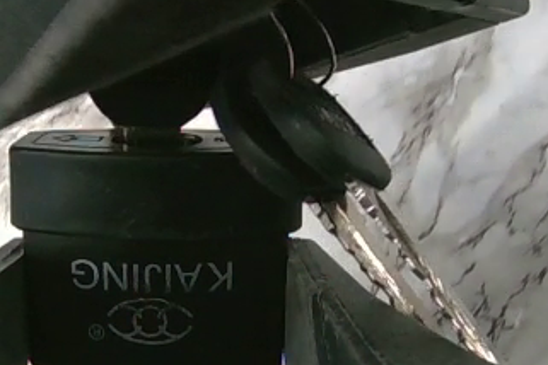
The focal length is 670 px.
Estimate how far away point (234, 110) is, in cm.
12.2
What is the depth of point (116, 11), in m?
0.075
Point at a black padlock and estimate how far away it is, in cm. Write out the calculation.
Pixel: (156, 243)
Opposite edges: (26, 256), (285, 256)
Size in the image = 285 - 26 = 259 px
Real size ~ 5.0 cm
Distance from the camera = focal length * real size / size in the image = 670 * 5.0 / 259 = 12.9 cm
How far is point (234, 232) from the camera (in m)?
0.125
